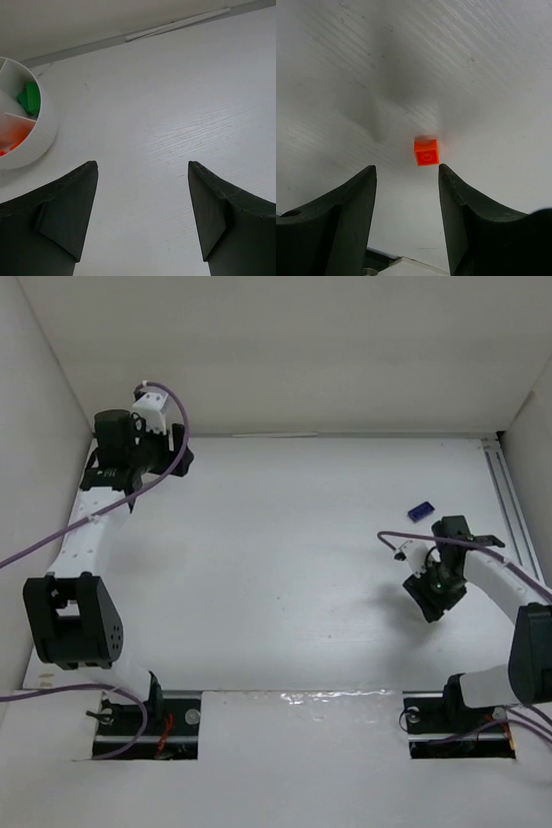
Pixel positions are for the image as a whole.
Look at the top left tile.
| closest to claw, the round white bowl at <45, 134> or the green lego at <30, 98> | the round white bowl |
